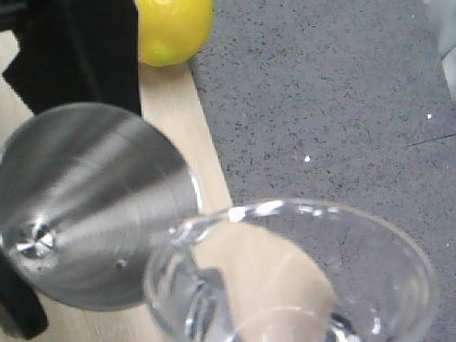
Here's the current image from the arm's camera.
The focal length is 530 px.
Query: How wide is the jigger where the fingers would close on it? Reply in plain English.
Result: Edge to edge, the jigger spans 4.3cm.
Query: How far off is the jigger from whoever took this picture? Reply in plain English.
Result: From the viewpoint of this photo, the jigger is 12.8cm away.
